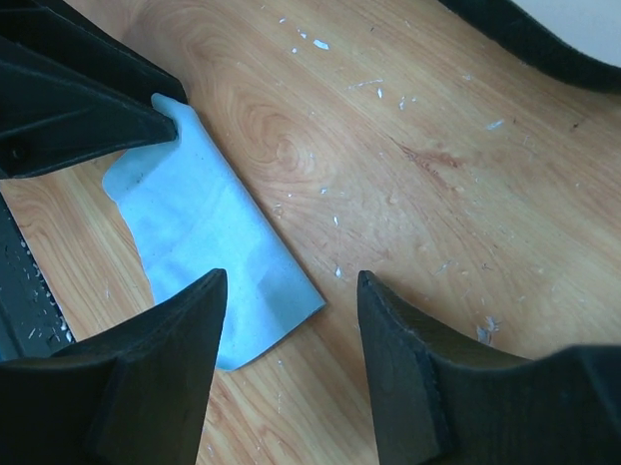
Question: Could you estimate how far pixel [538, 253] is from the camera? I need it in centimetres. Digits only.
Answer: 12.8

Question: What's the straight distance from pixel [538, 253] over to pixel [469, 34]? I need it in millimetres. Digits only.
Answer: 84

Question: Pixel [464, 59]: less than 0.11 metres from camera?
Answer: no

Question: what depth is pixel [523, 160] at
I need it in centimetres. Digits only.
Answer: 13.2

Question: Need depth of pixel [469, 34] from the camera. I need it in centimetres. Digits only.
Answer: 14.4

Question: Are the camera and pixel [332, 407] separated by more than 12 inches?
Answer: no

